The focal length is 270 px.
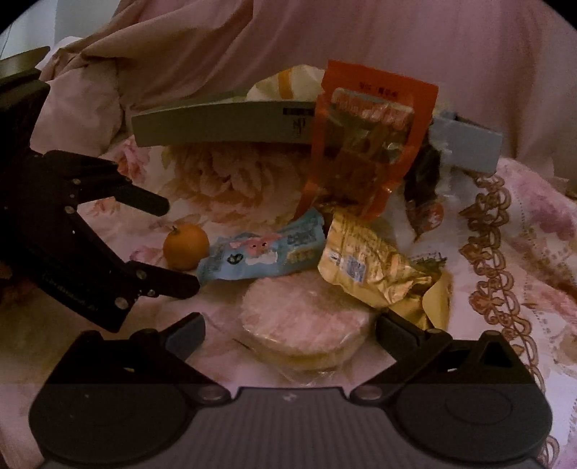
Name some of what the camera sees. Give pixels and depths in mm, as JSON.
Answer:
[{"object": "gold packet", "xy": [371, 267], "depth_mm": 142}, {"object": "grey box", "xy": [220, 125], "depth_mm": 201}, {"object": "upright orange packet", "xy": [364, 144], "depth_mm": 163}, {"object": "blue snack packet", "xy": [263, 254], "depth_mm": 163}, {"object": "round wrapped rice cake", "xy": [305, 325], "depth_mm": 123}]

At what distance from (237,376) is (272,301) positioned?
0.044m

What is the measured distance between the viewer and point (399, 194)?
0.169 m

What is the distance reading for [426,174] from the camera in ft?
0.516

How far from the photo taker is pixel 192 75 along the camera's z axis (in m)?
0.372

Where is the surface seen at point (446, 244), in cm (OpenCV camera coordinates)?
(13.3, -0.6, 20.1)

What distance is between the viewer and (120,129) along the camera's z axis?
15.17 inches

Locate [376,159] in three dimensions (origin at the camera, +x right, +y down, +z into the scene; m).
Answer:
(0.056, -0.060, 0.162)

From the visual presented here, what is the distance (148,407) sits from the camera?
45mm

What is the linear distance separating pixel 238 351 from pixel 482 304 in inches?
6.70

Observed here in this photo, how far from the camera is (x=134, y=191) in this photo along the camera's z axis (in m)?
0.195

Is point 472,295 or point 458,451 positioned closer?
point 458,451

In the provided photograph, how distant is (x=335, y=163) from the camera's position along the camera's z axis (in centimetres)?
17.8

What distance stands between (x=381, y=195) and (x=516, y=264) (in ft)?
0.499

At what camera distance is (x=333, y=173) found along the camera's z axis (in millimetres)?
182

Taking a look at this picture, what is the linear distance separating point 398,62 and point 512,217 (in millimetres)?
357

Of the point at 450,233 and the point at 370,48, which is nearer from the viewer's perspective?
the point at 450,233

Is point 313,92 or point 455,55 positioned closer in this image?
point 313,92
